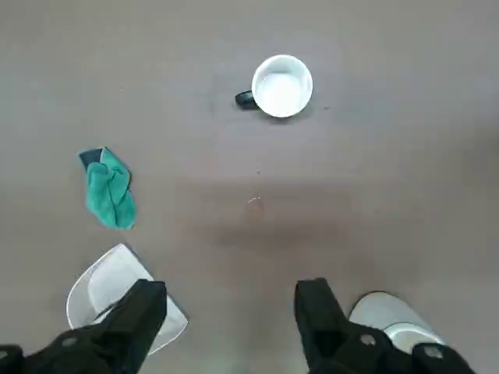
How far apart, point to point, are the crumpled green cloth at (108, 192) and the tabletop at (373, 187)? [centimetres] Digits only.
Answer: 50.6
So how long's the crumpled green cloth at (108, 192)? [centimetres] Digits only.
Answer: 15.6
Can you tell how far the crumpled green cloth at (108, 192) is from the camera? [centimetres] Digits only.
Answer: 56.5
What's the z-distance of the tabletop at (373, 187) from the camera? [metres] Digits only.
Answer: 0.584
